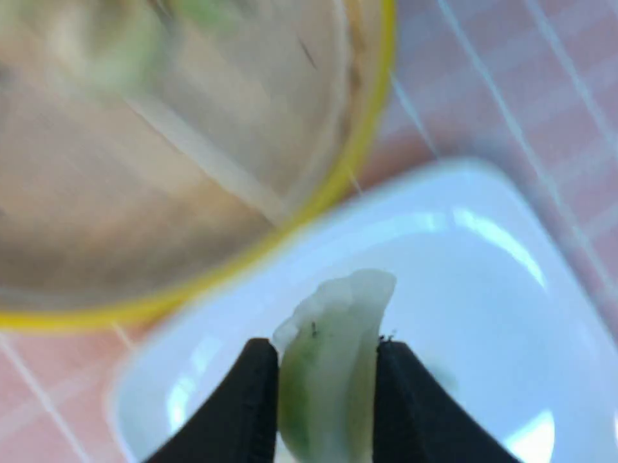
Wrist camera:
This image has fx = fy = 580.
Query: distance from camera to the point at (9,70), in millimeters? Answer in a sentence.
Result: From the viewpoint of this photo, the point at (9,70) is 260 mm away.
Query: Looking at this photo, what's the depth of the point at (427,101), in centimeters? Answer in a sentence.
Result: From the lens, the point at (427,101) is about 32.4 cm away.
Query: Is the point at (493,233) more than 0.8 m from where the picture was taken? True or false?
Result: False.
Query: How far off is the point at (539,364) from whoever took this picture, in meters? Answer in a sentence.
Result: Seen from the camera, the point at (539,364) lies at a depth of 0.322 m.
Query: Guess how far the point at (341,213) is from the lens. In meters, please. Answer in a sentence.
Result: The range from the camera to the point at (341,213) is 0.295 m.
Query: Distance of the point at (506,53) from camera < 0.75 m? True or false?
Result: True.
